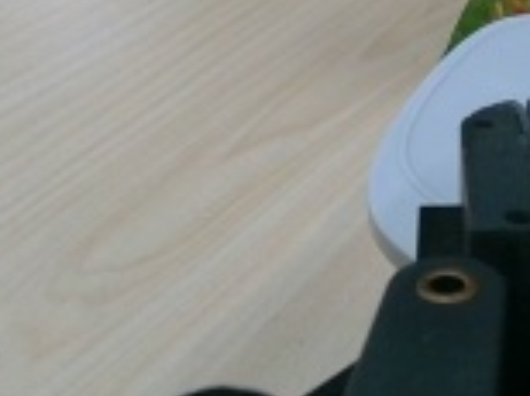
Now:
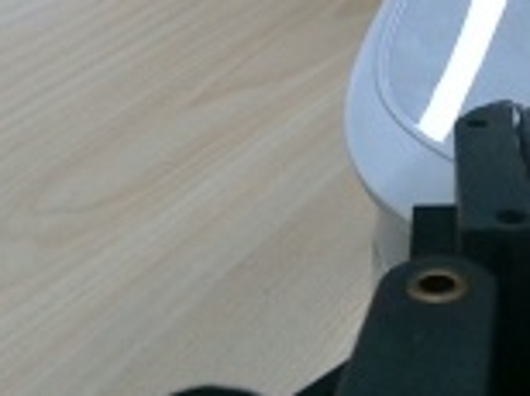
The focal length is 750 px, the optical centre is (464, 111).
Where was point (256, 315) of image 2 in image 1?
[292, 366]
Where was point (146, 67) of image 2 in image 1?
[181, 121]
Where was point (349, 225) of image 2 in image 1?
[378, 272]
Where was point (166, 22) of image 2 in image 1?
[199, 75]
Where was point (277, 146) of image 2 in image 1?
[307, 195]
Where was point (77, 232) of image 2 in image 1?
[121, 290]
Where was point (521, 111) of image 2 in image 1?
moved
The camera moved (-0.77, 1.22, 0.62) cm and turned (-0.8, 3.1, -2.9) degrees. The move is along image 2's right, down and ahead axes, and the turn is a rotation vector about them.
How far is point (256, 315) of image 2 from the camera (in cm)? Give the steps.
Same point in image 1: (292, 366)
Lens distortion: small
Without the rotation = (292, 366) rotated by (0.8, -3.1, 2.9) degrees = (237, 348)
Shift in y = 348 - 315 = 33 px
Pixels from centre = 348 - 111 = 237 px
Depth = (focal length × move down - pixels from centre × move ahead) / shift = (750 × 1.22 - 237 × 0.62) / 33 = (915 - 146.94) / 33 = 768.06 / 33 = 23.3 cm
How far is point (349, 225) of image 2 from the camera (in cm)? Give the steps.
Same point in image 1: (378, 272)
Lens distortion: small
Without the rotation = (378, 272) rotated by (0.8, -3.1, 2.9) degrees = (329, 257)
Shift in y = 257 - 225 = 32 px
Pixels from centre = 257 - 111 = 146 px
Depth = (focal length × move down - pixels from centre × move ahead) / shift = (750 × 1.22 - 146 × 0.62) / 32 = (915 - 90.52) / 32 = 824.48 / 32 = 25.8 cm
